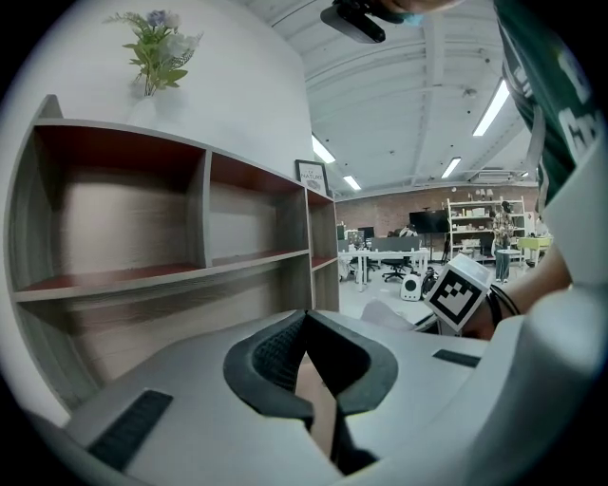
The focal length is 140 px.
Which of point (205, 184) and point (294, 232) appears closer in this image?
point (205, 184)

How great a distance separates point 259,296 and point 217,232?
253 mm

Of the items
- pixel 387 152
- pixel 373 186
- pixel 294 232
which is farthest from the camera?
pixel 373 186

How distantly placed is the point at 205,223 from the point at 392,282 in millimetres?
3916

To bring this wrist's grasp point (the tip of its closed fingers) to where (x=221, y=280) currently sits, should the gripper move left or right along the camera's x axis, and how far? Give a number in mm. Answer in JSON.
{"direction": "left", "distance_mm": 233}

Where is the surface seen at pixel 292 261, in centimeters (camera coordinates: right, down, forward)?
(-5.2, 7.7, 51.3)

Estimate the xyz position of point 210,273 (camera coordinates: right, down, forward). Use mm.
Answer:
(-159, 56, 208)

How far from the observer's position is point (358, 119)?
78.61 inches

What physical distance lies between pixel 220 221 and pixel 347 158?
13.210 feet

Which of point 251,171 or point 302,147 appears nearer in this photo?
point 251,171

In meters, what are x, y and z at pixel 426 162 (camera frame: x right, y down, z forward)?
(3.506, -2.282, 3.164)

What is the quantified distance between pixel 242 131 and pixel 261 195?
0.243 meters

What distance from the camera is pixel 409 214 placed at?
4.805m

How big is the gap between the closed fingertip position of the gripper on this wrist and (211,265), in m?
0.196

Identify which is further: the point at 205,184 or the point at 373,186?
the point at 373,186

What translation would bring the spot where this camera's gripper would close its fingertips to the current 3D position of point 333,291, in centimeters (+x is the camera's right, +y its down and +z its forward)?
(13.6, 21.8, 61.0)

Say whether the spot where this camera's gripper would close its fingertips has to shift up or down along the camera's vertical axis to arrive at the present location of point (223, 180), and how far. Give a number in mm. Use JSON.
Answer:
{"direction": "up", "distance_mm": 215}

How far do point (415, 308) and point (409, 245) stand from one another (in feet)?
3.774

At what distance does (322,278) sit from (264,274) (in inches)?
14.62

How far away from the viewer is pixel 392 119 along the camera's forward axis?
6.137ft

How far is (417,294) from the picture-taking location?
2.046 metres

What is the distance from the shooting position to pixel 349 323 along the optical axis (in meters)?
0.084

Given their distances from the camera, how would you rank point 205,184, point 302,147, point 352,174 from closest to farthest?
point 205,184 → point 302,147 → point 352,174

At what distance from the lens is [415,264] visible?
345.6 centimetres

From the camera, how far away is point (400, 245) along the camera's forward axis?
2.470 metres

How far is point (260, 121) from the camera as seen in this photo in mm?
471

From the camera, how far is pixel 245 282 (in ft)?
1.343
